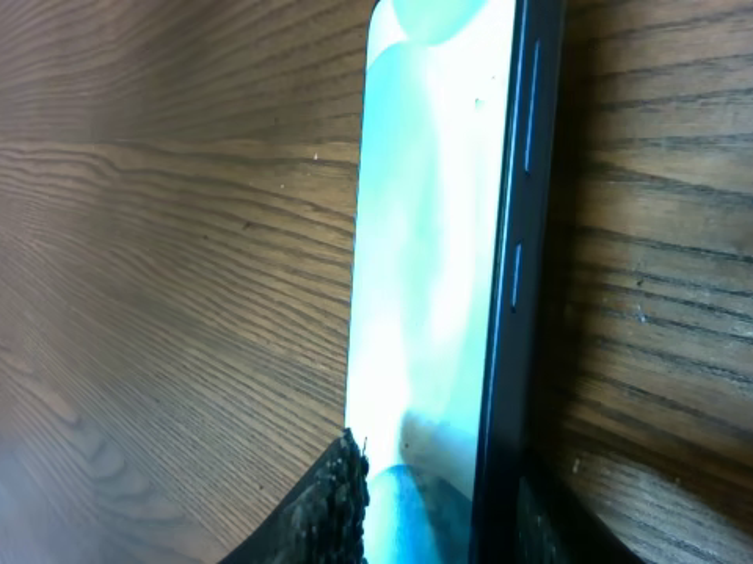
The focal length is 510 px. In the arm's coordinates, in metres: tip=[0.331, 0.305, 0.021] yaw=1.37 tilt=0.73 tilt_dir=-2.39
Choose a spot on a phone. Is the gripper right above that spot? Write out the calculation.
Phone: pixel (461, 54)
Where the gripper would land: (444, 466)
Error right in the image: about 0.005 m
Error up in the image: about 0.074 m
Image right, in the arm's axes = (cos(yaw), sin(yaw)) = (cos(1.37), sin(1.37)) = (0.199, 0.980)
Image up, in the arm's axes = (-sin(yaw), cos(yaw)) = (-0.980, 0.199)
Move = error right * image right + error up * image up = 0.005 * (0.199, 0.980) + 0.074 * (-0.980, 0.199) = (-0.072, 0.020) m
Goal = tip + move = (0.331, 0.305) + (-0.072, 0.020) = (0.259, 0.325) m
Length of the move = sqrt((-0.072)^2 + 0.020^2) = 0.075 m
Lined up (within 0.02 m)? 0.075 >= 0.02, so no
